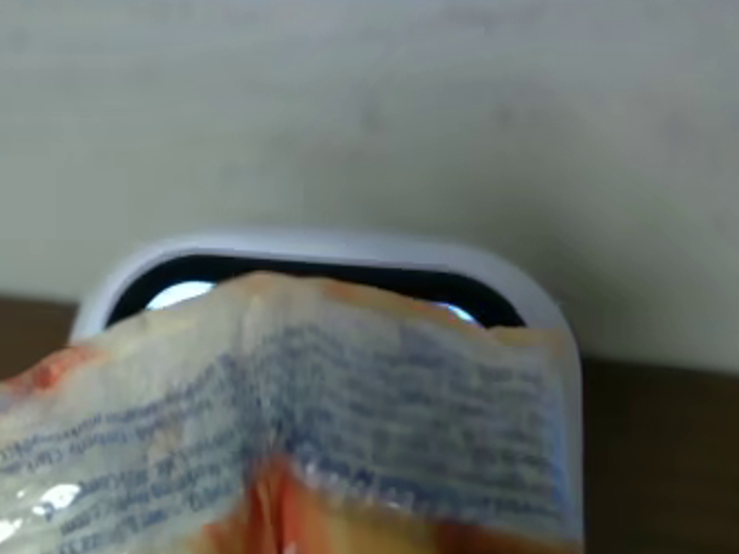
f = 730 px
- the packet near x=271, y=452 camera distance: 6.7 centimetres.
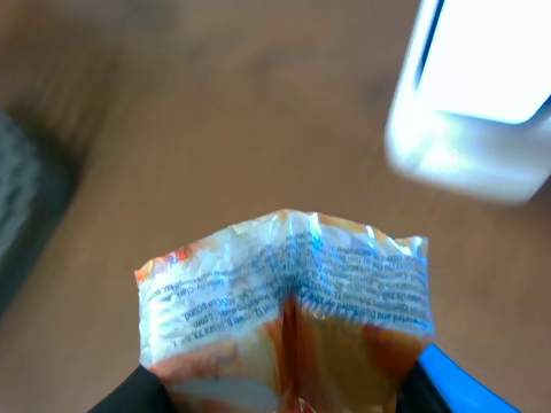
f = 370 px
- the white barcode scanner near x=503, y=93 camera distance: 17.5 centimetres.
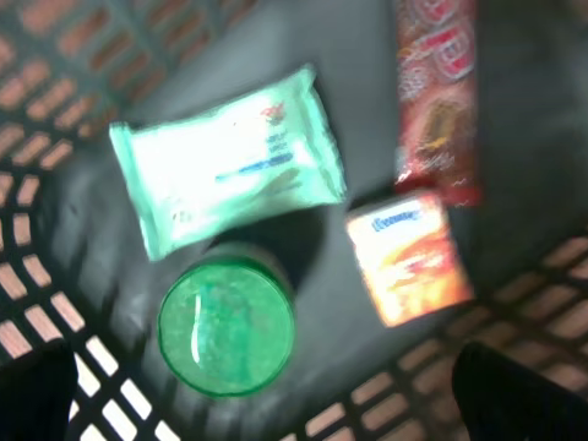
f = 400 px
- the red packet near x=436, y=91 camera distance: 24.8 centimetres.
